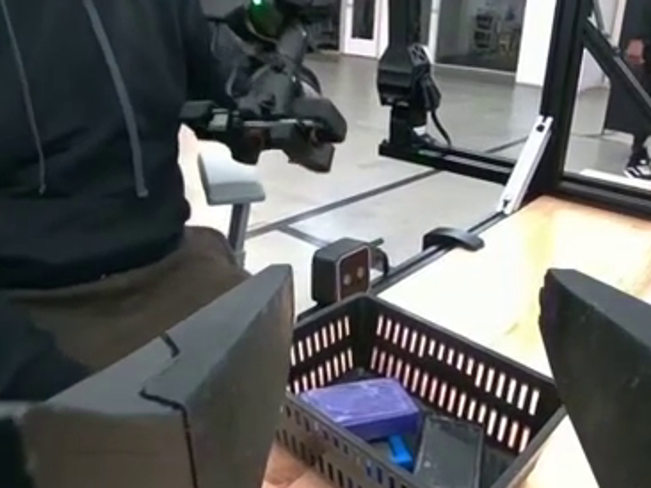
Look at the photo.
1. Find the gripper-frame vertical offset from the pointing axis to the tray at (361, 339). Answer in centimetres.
down by 17.5 cm
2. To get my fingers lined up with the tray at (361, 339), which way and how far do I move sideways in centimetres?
left by 0.8 cm
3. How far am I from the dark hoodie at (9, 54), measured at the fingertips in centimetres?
44.5 cm
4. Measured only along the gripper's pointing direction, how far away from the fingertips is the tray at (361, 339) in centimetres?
23.2 cm
